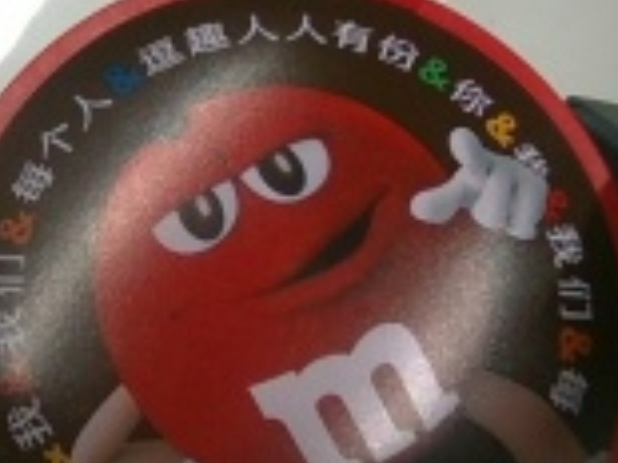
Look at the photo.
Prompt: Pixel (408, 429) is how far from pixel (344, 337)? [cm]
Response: Around 1.0 centimetres.

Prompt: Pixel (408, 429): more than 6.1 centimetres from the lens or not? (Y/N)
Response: Y

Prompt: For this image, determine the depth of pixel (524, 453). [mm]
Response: Looks like 84 millimetres.

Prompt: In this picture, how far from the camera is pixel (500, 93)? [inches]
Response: Close to 3.5 inches.

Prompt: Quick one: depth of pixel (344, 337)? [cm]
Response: 8.4 centimetres, roughly.

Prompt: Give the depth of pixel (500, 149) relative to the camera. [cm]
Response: 8.9 centimetres from the camera.

